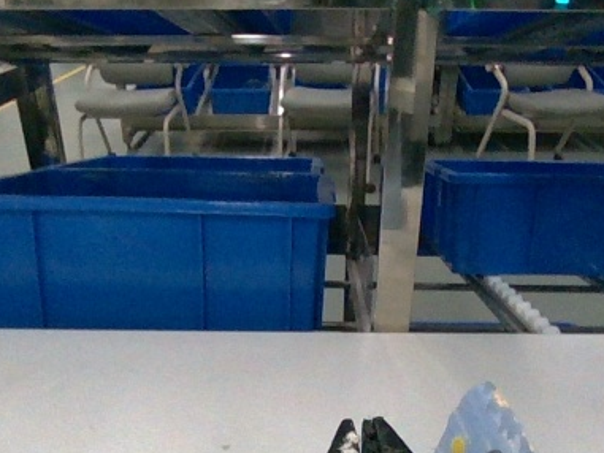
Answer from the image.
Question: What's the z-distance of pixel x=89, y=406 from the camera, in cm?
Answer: About 55.2cm from the camera.

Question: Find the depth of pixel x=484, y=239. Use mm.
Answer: 1066mm or so.

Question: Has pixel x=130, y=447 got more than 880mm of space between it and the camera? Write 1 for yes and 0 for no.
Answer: 0

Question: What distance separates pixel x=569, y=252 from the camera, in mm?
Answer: Looks like 1066mm.

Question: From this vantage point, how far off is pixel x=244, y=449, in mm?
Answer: About 501mm from the camera.

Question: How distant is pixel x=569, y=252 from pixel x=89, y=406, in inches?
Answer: I'd say 32.6in.

